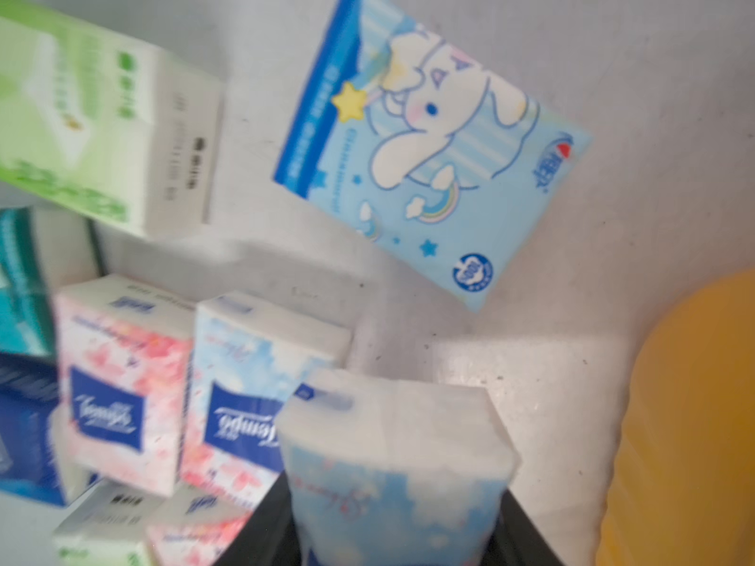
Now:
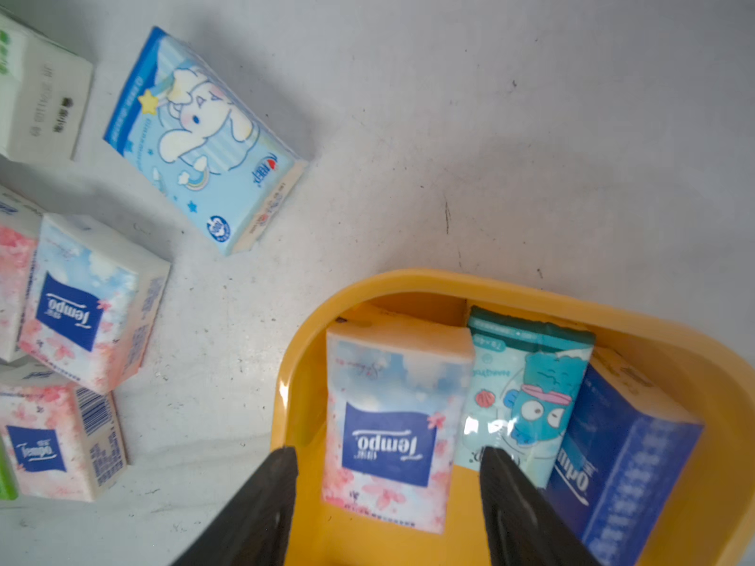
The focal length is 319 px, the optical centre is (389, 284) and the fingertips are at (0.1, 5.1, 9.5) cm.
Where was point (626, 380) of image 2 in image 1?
out of view
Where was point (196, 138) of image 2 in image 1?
[434, 138]
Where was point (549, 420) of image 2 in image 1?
out of view
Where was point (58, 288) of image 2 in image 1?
[231, 400]
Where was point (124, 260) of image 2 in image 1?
[311, 343]
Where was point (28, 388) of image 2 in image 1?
[200, 527]
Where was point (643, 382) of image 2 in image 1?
out of view
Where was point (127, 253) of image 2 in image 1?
[310, 333]
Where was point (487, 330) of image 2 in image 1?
out of view
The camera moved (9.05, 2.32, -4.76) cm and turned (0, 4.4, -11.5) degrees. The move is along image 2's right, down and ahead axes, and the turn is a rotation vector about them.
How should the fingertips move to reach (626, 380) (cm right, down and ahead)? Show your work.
Match in image 1: out of view, so can't triangulate
Depth by eye: about 12.5 cm
Right of the camera: about 9.3 cm
Down from the camera: about 3.5 cm
From the fingertips = (right, down, depth) - fingertips = (9.3, 3.5, 12.5) - (0.1, 5.1, 9.5) = (9.2, -1.6, 3.0) cm
Is that point where the fingertips would close? no
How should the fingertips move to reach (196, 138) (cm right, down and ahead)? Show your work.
Match in image 1: (434, 138)
Lens distortion: small
With the camera's turn undone = (434, 138) rotated by (0, -4.4, 11.5) degrees = (437, 149)
Disparity in x = 437 - 196 = 241 px
Pixels from centre = 437 - 389 = 48 px
Depth = (focal length * move right - pixels from centre * move ahead) / disparity = (319 * 9.05 - 48 * (-4.76)) / 241 = (2886.95 - (-228.48)) / 241 = 3115.43 / 241 = 12.9 cm
Right of the camera: about -7.8 cm
Down from the camera: about -5.5 cm
From the fingertips = (right, down, depth) - fingertips = (-7.8, -5.5, 12.9) - (0.1, 5.1, 9.5) = (-7.9, -10.6, 3.4) cm
Is that point where the fingertips would close? no
